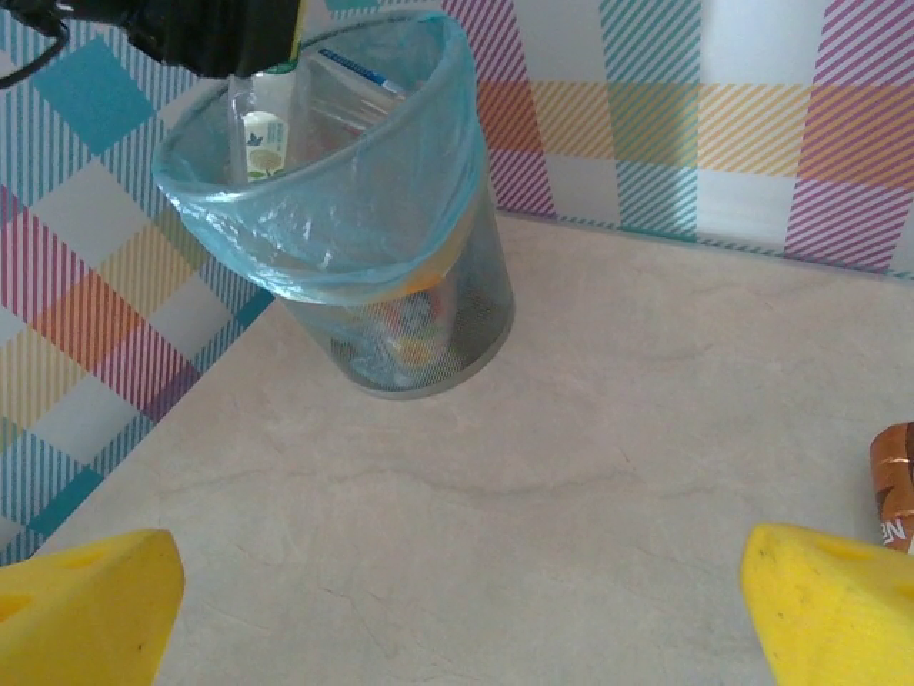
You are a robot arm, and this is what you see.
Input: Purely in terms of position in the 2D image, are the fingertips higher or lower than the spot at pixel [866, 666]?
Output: higher
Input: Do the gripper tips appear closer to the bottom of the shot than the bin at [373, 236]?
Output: yes
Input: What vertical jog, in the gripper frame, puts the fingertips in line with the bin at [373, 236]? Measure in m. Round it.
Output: down 0.04
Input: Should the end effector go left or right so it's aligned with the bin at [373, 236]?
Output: left
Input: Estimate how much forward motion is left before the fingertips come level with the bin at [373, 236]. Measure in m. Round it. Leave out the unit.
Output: 0.33
